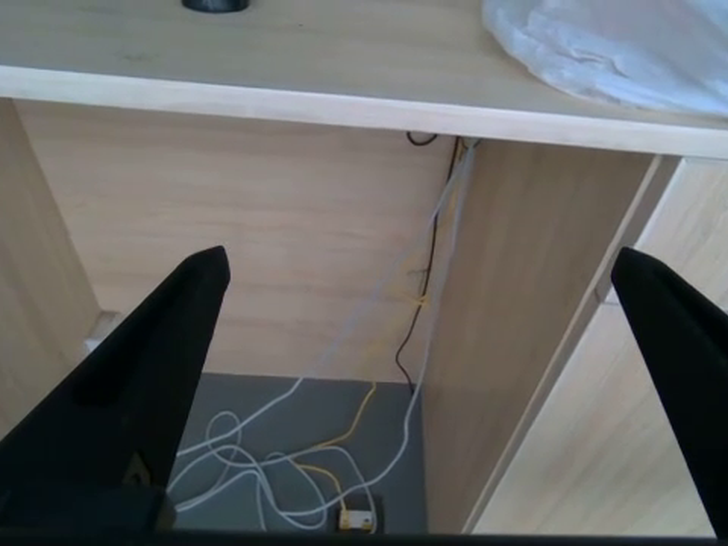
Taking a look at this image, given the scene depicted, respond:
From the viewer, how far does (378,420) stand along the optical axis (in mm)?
1180

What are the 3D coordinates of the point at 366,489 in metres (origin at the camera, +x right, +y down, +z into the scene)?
(0.006, 0.464, 1.082)

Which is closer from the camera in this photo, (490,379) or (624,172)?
(624,172)

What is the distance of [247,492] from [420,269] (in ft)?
1.950

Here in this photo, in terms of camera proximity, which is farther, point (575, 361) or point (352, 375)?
point (352, 375)

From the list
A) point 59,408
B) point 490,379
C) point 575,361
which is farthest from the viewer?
point 490,379

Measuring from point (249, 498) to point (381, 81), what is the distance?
0.992 m

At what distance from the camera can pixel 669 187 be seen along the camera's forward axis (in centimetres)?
32.3

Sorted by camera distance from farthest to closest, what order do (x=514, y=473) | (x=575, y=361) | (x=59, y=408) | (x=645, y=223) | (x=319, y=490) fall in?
(x=319, y=490) > (x=514, y=473) > (x=575, y=361) > (x=645, y=223) > (x=59, y=408)

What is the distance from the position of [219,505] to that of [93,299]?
0.500 metres

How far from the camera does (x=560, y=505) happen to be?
0.656 meters

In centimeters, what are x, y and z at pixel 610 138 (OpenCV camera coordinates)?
(14.5, -7.9, 29.2)

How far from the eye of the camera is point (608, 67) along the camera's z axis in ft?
1.032

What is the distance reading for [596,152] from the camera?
0.415m

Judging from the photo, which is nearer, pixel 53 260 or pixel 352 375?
pixel 53 260

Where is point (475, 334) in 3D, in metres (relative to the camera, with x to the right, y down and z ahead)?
(0.169, 0.093, 0.759)

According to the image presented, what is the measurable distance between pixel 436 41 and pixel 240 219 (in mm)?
646

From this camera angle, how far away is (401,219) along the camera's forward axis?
3.101 feet

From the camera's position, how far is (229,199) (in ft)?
3.042

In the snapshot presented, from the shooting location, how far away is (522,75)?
1.102ft

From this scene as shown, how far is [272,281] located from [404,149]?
396 millimetres

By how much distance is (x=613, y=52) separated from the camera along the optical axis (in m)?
0.310

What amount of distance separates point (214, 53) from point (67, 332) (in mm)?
858
